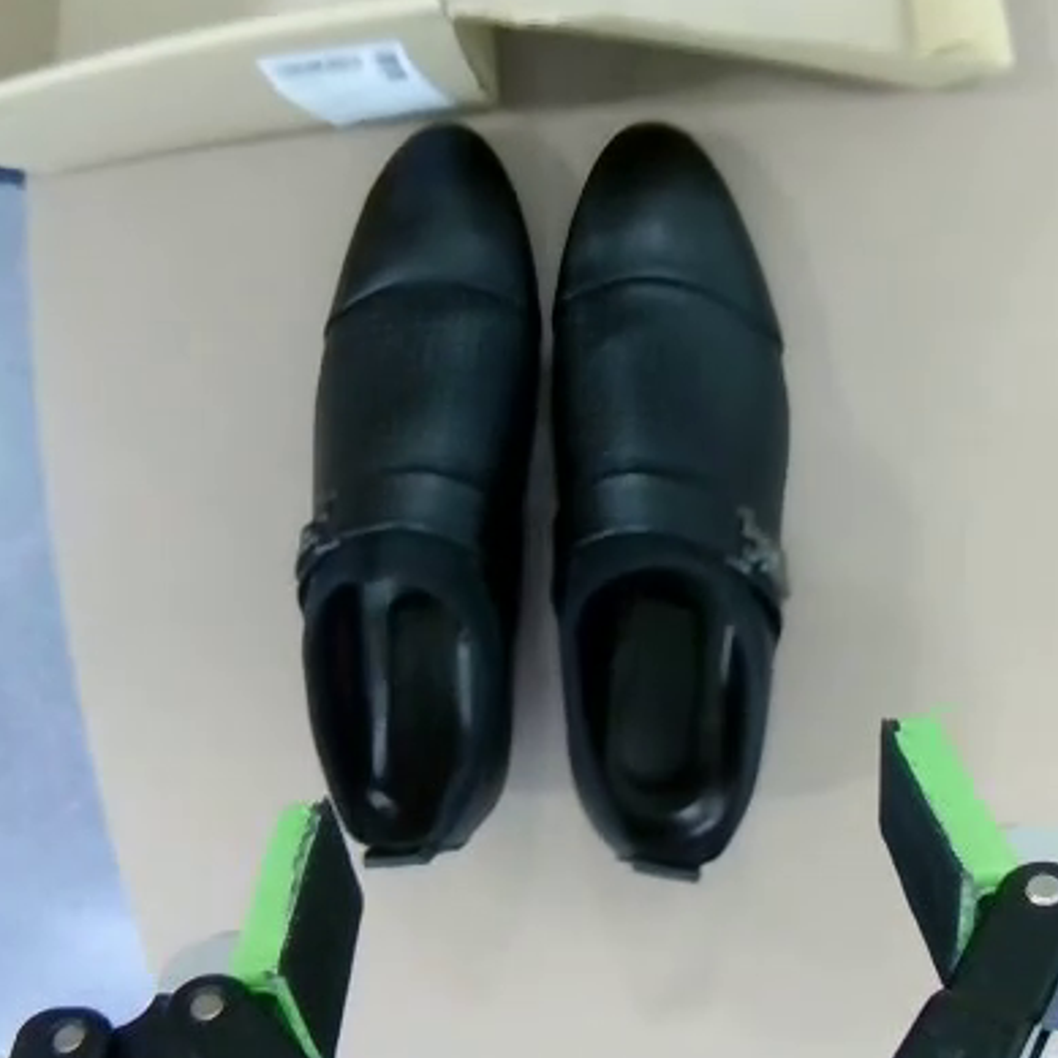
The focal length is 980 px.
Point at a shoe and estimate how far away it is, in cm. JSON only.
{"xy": [667, 384], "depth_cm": 33.8}
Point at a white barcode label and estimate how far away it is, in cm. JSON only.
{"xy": [365, 82], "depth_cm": 31.5}
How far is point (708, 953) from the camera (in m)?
0.420
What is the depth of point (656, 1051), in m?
0.430
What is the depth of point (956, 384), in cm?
38.0
